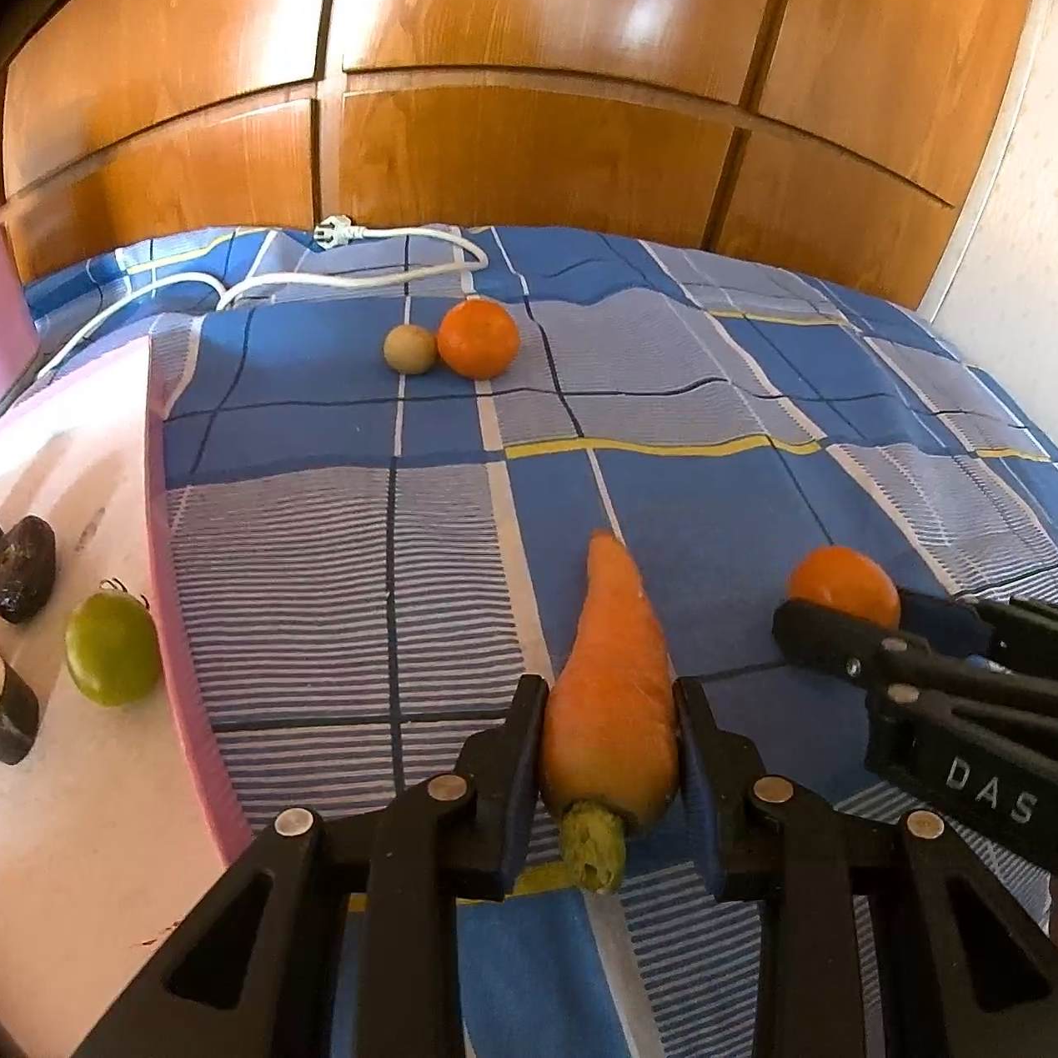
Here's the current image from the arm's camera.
- If paper is unrolled rightward across the image from beyond both, which of the small yellowish fruit located at [409, 348] or the carrot vanishes under it first?
Options: the carrot | the small yellowish fruit
- the small yellowish fruit
- In a depth map where nearer surfaces are rendered brighter, which of the carrot or the small yellowish fruit located at [409, 348] would appear darker?
Options: the carrot | the small yellowish fruit
- the small yellowish fruit
- At a constant speed, which of the small yellowish fruit located at [409, 348] or the carrot would the camera reach later if heading straight for it?
Options: the carrot | the small yellowish fruit
- the small yellowish fruit
- If the carrot and the small yellowish fruit located at [409, 348] were both pushed leftward across the camera's view, which of the carrot or the small yellowish fruit located at [409, 348] would be in the lead?
Options: the carrot | the small yellowish fruit
- the small yellowish fruit
- Plotting raw top-origin pixel (x, y) centers on a standard y-up chart, which point sits nearer the chart's bottom, the carrot or the small yellowish fruit located at [409, 348]?
Options: the carrot | the small yellowish fruit
- the small yellowish fruit
